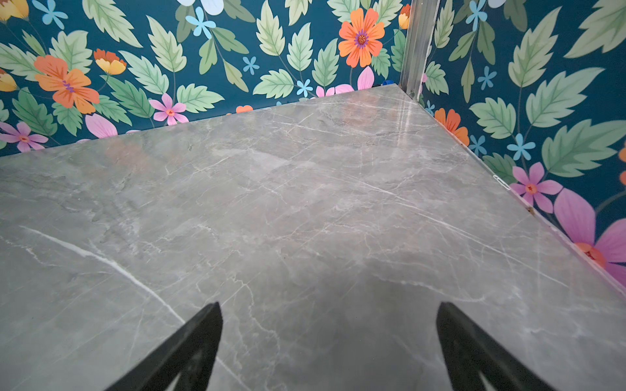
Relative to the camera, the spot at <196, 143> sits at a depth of 342 mm.
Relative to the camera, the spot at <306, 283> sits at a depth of 185 mm.
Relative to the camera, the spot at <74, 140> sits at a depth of 402 mm.
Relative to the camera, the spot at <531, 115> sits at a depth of 263 mm.
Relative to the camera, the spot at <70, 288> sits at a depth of 199 mm.
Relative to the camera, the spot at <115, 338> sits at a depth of 169 mm.
